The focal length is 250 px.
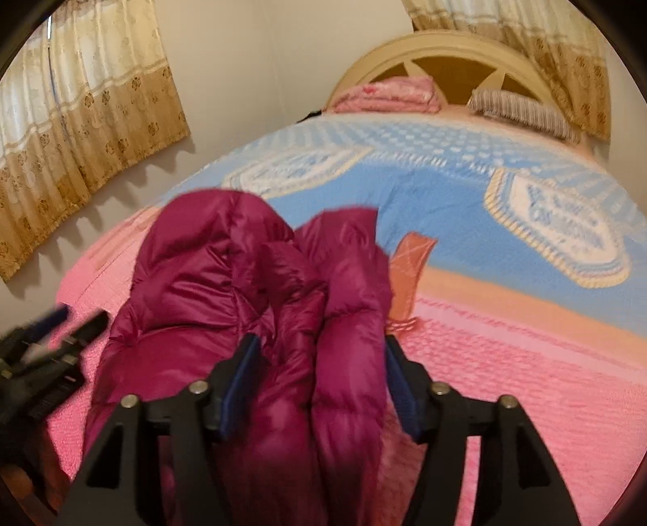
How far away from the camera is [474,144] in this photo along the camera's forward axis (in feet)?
1.76

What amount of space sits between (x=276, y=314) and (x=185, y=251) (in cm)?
9.0

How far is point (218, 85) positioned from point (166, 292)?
1.80 meters

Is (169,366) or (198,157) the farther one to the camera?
(198,157)

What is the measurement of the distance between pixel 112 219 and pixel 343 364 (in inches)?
60.46

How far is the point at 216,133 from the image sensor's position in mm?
1442

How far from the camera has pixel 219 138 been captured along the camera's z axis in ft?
4.86

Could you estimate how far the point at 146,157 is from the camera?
1.05 metres

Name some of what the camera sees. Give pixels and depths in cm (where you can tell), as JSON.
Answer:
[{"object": "cream headboard", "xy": [454, 51]}, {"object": "striped pillow", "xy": [523, 110]}, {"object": "jacket", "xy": [202, 275], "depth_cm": 15.4}, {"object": "folded pink blanket", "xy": [389, 93], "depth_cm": 98.5}]

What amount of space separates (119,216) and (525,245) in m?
1.65

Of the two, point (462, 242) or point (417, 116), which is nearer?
point (462, 242)

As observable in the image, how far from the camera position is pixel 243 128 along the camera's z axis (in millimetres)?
1611

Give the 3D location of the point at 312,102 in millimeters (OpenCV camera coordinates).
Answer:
(-73, -1256, 1663)

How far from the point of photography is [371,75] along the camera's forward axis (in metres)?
1.28

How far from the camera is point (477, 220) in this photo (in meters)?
0.28

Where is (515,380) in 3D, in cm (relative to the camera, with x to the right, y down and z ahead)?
(14.5, 8.5, 13.0)

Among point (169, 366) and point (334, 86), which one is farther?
point (334, 86)

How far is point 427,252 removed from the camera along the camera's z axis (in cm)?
24.8
